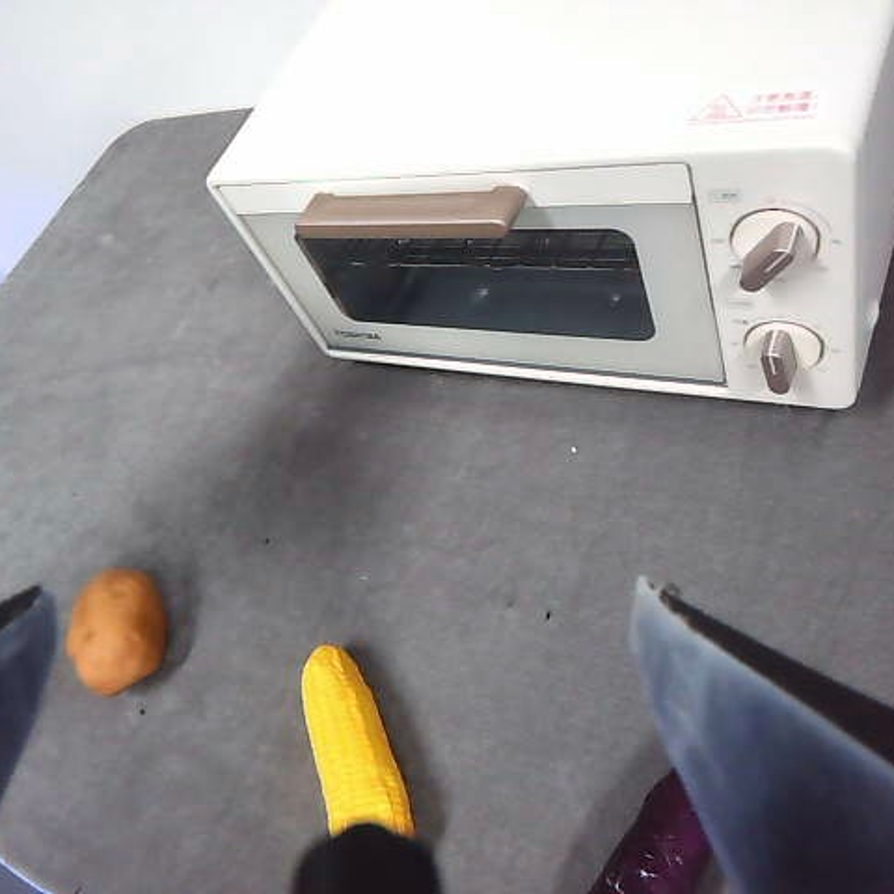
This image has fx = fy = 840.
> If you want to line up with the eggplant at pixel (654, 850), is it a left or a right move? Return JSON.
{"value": "right"}
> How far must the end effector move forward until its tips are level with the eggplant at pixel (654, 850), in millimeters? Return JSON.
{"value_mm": 167}
